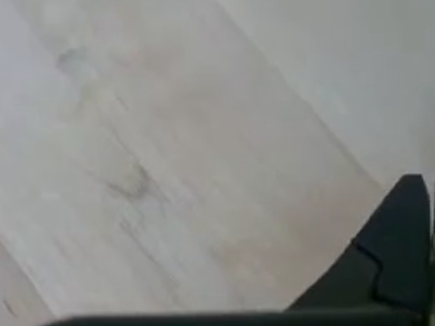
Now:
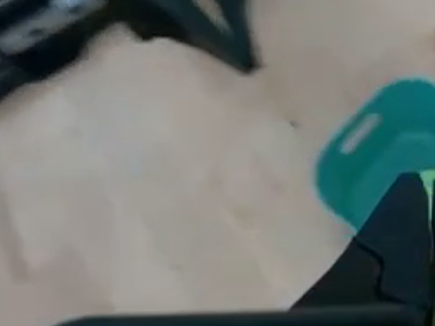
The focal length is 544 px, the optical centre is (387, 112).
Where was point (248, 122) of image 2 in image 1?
out of view
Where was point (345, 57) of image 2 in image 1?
out of view
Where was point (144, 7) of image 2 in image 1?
out of view
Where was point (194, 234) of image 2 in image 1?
out of view
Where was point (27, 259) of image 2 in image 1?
out of view
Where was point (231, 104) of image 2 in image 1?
out of view
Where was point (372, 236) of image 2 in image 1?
on the gripper
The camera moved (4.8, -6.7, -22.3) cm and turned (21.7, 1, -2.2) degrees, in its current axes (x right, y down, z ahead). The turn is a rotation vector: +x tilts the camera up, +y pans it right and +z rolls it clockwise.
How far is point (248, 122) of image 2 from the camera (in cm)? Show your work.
Same point in image 1: out of view, so can't triangulate
Estimated depth ≈ 41.4 cm
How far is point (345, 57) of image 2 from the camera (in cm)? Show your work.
Same point in image 1: out of view, so can't triangulate
Estimated depth ≈ 43.1 cm
